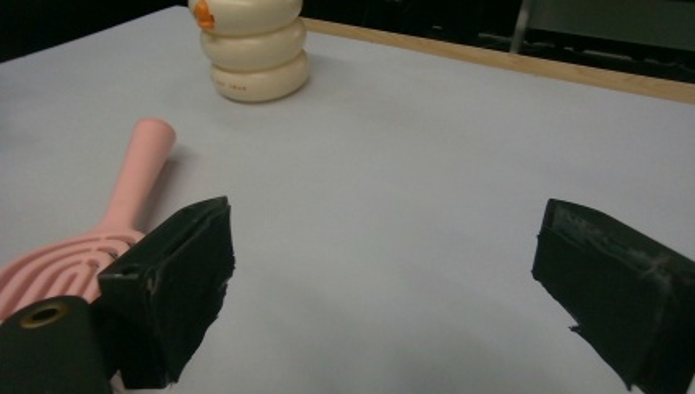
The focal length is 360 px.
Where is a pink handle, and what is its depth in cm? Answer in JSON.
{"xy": [153, 137], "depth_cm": 26.0}
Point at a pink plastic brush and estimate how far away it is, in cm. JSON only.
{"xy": [54, 271], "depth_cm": 18.2}
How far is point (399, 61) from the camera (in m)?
0.414
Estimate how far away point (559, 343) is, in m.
0.171
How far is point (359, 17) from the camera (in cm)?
153.2
